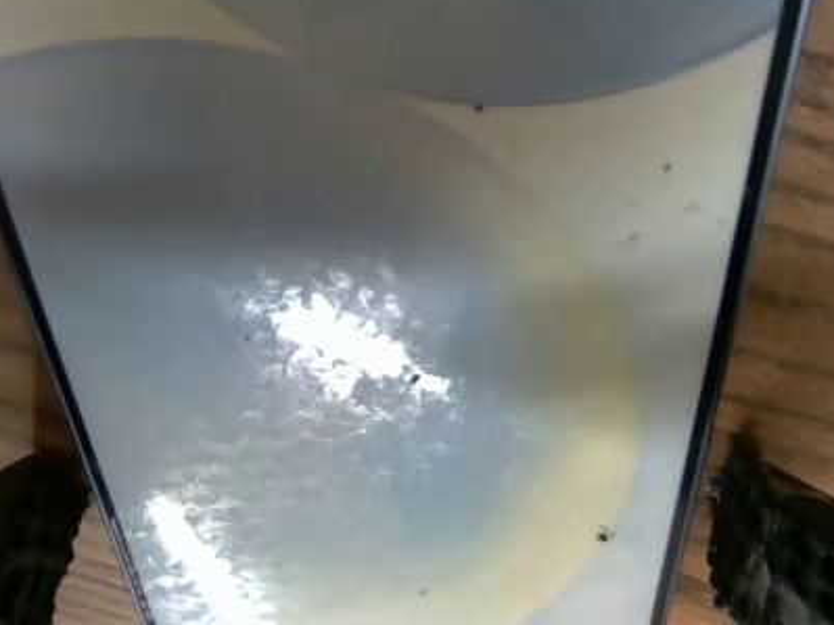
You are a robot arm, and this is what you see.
Shift needed to aim at the phone at (373, 103), excluding any forward motion?
left by 0.1 in and up by 2.2 in
How far from the camera would you say the phone at (373, 103) is?
2.7 in
